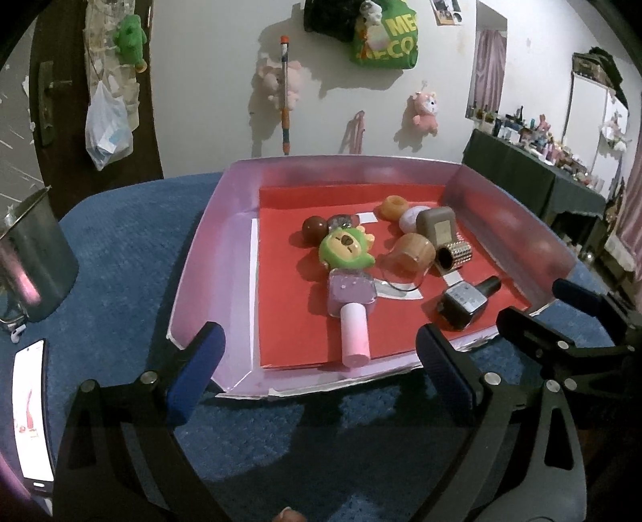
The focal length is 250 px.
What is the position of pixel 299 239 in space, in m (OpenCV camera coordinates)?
(-0.019, -0.017, 0.252)

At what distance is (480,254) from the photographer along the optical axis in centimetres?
24.2

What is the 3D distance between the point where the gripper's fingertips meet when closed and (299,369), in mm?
42

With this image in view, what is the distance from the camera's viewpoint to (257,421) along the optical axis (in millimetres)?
118

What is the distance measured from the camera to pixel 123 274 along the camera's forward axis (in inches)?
7.78

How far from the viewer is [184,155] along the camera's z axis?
3.614ft

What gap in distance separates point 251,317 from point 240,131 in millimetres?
1181

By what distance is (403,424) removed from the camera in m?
0.12

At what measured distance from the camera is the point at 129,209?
0.30 metres

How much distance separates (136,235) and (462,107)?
164.4cm

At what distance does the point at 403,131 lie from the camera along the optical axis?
119.1 cm

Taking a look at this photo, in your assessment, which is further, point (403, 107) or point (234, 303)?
point (403, 107)

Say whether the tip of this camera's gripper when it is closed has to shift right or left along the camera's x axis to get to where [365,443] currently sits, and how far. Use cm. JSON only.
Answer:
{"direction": "right", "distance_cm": 2.7}

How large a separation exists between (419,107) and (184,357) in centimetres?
138.4

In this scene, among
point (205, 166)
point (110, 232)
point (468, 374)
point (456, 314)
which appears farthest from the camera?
point (205, 166)

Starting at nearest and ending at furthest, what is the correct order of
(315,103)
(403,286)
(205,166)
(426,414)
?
(426,414), (403,286), (315,103), (205,166)

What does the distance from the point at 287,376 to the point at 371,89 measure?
1.31 meters

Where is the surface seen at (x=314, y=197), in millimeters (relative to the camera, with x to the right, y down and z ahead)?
(-5, -70, 290)

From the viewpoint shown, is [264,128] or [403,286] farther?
[264,128]

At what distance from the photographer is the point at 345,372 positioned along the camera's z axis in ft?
0.47

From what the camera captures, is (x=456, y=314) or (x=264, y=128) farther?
(x=264, y=128)

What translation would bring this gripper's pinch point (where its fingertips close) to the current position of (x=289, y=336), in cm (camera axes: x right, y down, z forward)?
(-2.0, 2.1, 3.3)

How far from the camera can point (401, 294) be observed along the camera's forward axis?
20.0 cm

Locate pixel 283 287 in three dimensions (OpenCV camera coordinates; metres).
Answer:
(-0.029, 0.026, 0.200)

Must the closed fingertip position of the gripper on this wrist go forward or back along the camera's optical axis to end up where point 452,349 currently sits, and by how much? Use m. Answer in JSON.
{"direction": "back", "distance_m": 0.048}

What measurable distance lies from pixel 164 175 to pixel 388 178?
4.340ft

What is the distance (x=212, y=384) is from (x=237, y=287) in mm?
86
